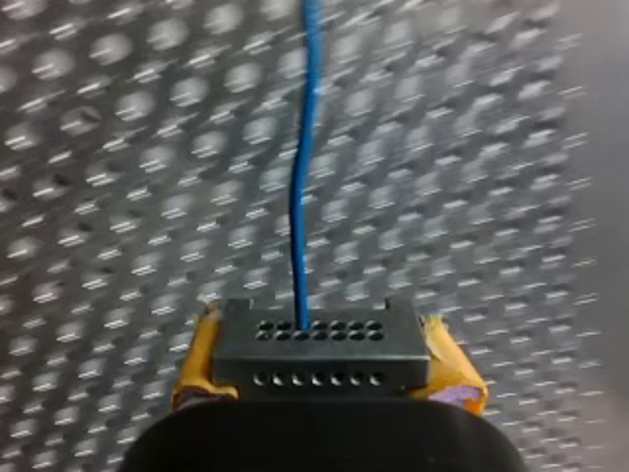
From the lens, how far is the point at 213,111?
21.5 centimetres

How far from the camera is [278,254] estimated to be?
0.797ft

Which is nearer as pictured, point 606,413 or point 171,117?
point 171,117

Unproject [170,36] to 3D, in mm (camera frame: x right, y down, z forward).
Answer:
(-49, -67, 203)

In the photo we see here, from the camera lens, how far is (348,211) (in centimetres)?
24.0

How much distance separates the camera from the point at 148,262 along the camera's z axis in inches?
9.24

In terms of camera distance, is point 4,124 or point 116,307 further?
point 116,307

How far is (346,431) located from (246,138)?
15.2 cm

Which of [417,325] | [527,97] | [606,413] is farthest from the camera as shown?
[606,413]

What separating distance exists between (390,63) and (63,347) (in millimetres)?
172

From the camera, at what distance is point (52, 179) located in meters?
0.21

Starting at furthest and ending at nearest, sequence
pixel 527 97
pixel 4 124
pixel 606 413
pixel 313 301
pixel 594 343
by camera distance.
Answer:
pixel 606 413
pixel 594 343
pixel 313 301
pixel 527 97
pixel 4 124

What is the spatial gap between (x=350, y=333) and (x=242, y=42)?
125mm

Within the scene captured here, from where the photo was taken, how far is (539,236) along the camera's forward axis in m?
0.26

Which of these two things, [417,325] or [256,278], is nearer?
[417,325]

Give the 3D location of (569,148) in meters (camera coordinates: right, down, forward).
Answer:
(0.104, -0.036, 0.245)

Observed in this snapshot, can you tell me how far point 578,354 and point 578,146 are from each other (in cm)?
10.8

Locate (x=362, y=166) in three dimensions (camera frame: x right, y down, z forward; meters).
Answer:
(0.019, -0.027, 0.233)

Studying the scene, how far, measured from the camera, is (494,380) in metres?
0.29

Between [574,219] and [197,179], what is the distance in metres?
0.16

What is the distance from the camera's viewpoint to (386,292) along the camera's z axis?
25.9cm

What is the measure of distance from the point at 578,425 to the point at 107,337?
0.24 meters

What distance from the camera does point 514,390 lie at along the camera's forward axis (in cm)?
29.5
